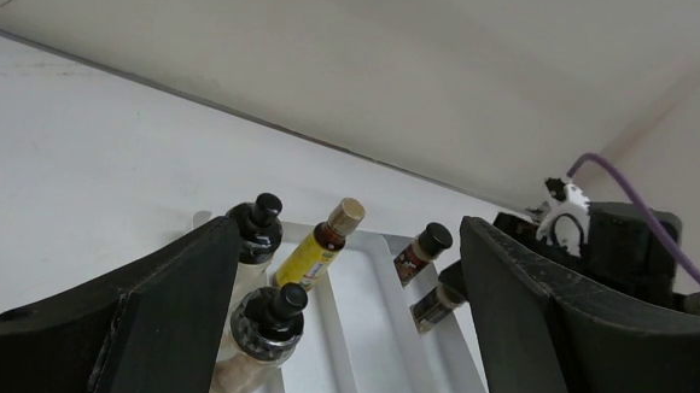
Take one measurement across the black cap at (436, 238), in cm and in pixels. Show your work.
Real span ≈ 3.9 cm
Edges: (425, 250), (446, 229)
Apparent span = sqrt((446 - 425)^2 + (250 - 229)^2) = 30 px
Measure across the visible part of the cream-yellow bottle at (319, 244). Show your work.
Real span ≈ 3.5 cm
Edges: (308, 235), (334, 257)
Apparent span = sqrt((334 - 308)^2 + (257 - 235)^2) = 34 px
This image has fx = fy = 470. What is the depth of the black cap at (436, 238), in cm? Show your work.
Depth = focal length * real span / apparent span = 470 * 3.9 / 30 = 61.1 cm
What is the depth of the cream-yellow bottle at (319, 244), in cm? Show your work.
Depth = focal length * real span / apparent span = 470 * 3.5 / 34 = 48.4 cm
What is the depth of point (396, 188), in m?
0.819
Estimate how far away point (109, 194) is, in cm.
50.2
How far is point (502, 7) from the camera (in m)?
0.700
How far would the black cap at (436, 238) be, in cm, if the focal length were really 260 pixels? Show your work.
Depth = focal length * real span / apparent span = 260 * 3.9 / 30 = 33.8 cm
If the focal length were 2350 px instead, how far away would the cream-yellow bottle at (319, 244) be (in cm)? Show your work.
Depth = focal length * real span / apparent span = 2350 * 3.5 / 34 = 241.9 cm
